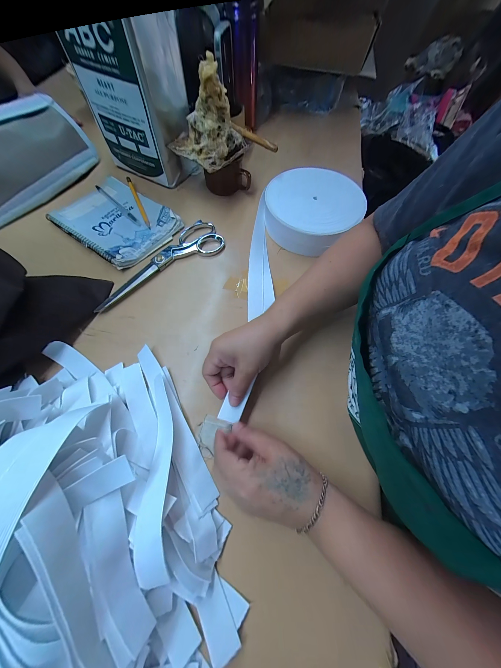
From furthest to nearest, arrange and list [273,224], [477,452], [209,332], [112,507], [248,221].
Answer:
[248,221]
[273,224]
[209,332]
[112,507]
[477,452]

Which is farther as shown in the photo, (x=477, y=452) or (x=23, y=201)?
(x=23, y=201)

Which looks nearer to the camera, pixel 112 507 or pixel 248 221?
pixel 112 507

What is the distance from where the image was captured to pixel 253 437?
0.718 ft

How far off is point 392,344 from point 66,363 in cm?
38.0

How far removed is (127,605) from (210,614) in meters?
0.080

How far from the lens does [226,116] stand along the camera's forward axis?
0.343m

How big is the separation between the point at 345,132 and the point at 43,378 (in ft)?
3.236

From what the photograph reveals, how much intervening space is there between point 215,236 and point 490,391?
396mm

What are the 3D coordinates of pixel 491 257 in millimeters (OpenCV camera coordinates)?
(151, -48, 133)

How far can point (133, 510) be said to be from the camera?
0.197 meters

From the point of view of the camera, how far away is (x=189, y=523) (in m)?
0.212

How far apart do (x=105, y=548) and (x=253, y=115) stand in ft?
3.053

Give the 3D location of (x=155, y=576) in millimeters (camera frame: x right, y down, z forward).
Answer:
(-84, 213, 187)

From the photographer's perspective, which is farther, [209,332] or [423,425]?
[209,332]

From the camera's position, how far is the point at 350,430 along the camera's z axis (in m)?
0.264

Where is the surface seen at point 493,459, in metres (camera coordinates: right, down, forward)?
(0.133, 0.069, 0.116)

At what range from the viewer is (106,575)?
16.8 cm

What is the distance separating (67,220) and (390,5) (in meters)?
0.806

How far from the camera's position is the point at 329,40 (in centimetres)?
47.8

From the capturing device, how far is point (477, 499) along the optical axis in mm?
115

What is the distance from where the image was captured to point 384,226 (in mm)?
240

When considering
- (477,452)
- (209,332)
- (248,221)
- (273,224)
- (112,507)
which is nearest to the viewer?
(477,452)
